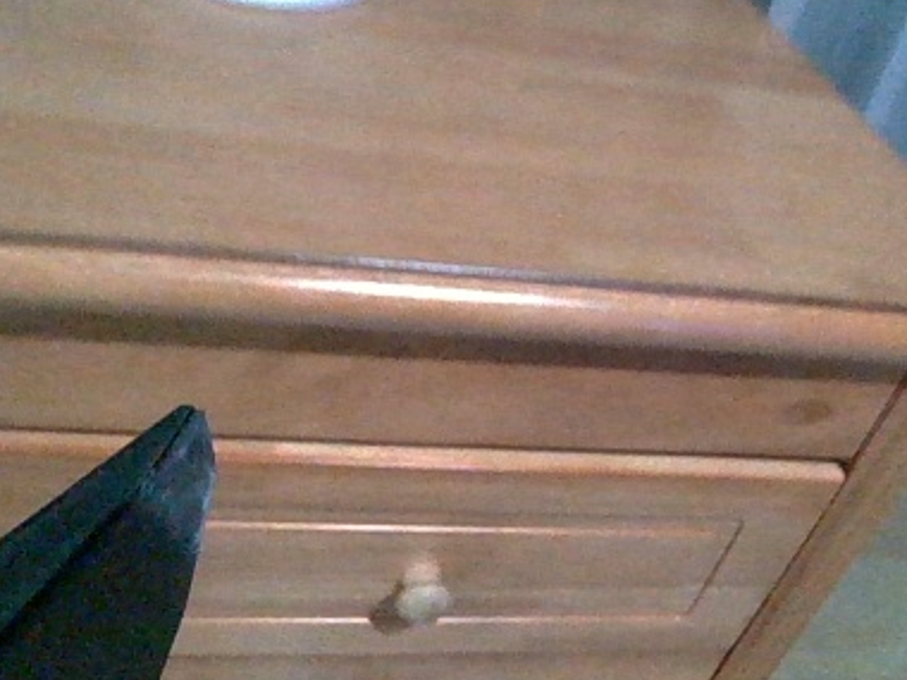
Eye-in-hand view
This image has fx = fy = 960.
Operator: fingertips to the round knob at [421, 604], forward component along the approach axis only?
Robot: around 0.208 m
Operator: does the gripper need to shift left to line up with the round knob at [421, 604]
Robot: yes
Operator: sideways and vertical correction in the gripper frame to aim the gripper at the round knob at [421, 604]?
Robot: 0.045 m left; 0.277 m down
